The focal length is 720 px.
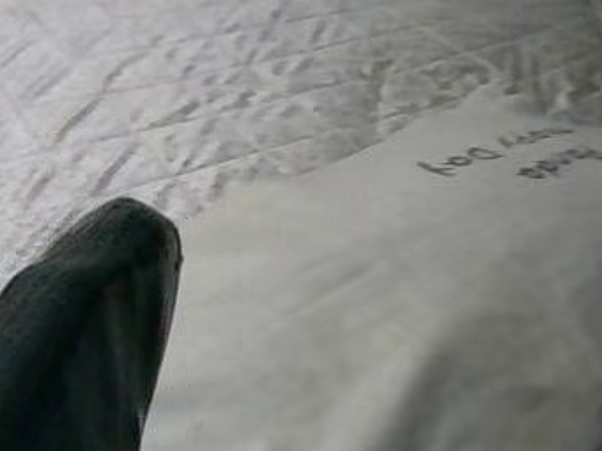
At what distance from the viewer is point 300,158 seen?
780mm

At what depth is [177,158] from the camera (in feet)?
2.531

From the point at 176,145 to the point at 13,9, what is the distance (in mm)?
433

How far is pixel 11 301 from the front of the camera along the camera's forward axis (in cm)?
7.2

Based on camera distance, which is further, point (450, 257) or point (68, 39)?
point (68, 39)

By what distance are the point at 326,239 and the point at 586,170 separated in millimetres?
196

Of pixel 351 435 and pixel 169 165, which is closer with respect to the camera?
pixel 351 435

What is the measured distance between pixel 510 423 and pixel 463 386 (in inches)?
1.15

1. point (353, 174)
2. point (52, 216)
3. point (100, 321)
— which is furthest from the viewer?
point (52, 216)

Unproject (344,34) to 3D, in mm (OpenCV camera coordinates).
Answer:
(64, -274, 1022)

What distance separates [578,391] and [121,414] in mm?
331

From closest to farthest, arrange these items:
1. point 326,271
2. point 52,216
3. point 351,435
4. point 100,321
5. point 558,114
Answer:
point 100,321 < point 351,435 < point 326,271 < point 52,216 < point 558,114

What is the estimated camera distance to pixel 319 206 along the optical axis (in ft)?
1.509

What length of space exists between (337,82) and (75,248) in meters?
0.856

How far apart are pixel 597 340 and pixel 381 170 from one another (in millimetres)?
184

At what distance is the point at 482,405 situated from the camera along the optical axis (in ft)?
1.113

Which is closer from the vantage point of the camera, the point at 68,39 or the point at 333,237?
the point at 333,237

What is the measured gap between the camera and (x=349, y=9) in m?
1.089

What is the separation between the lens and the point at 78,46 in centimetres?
95.9

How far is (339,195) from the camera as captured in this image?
0.470m

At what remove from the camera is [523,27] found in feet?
3.493

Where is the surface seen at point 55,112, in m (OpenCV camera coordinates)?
(-0.275, -0.128, 0.833)

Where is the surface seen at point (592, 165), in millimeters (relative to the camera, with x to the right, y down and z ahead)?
(203, -42, 486)
